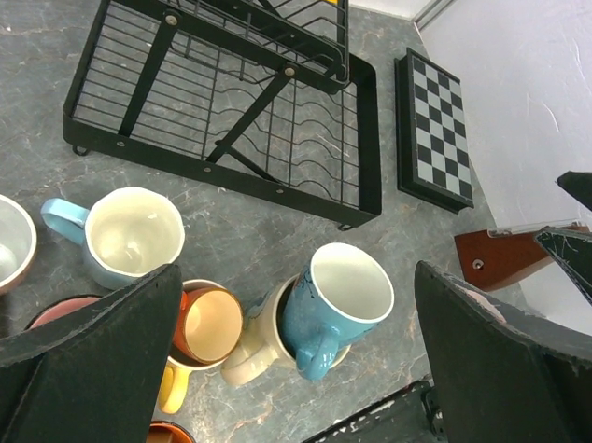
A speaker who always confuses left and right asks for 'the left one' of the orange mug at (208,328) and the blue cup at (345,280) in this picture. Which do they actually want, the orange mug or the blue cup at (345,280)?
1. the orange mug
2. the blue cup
2

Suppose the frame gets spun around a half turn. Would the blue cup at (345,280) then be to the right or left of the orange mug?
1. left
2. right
1

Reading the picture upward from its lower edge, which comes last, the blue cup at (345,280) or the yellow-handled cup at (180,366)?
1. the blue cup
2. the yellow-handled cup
1

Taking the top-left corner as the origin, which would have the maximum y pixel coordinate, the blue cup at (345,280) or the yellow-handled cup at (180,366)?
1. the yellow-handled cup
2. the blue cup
1

